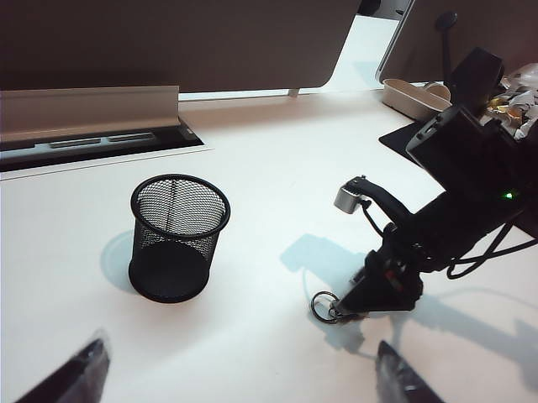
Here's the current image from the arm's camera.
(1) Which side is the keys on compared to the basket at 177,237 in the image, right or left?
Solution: Right.
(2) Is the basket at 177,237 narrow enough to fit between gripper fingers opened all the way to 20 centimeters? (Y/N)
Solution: Y.
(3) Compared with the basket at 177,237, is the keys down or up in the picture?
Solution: Down.
